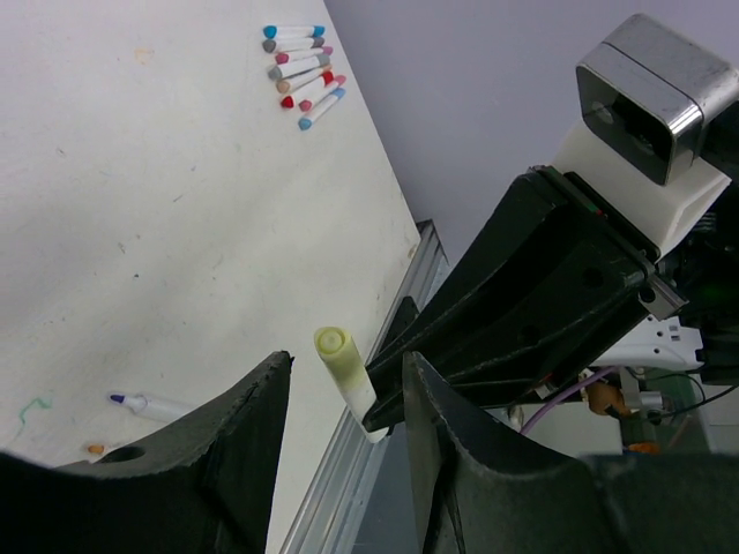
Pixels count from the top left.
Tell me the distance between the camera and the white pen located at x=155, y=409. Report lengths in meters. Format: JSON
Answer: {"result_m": 0.29}
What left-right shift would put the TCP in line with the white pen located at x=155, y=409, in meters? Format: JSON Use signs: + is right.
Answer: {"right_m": -0.14}
